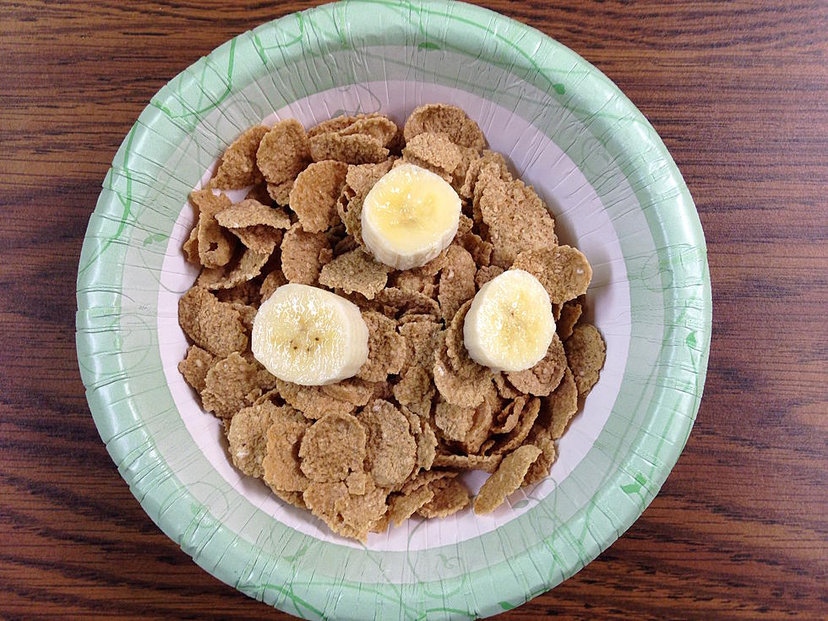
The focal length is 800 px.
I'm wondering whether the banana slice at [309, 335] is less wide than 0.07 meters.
Yes
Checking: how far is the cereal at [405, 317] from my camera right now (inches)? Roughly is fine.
9 inches
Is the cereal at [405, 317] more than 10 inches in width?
No
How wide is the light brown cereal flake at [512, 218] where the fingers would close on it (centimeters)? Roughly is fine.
2 centimeters
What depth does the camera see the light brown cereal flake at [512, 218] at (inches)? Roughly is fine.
9 inches
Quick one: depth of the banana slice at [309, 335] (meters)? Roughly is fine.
0.22 meters
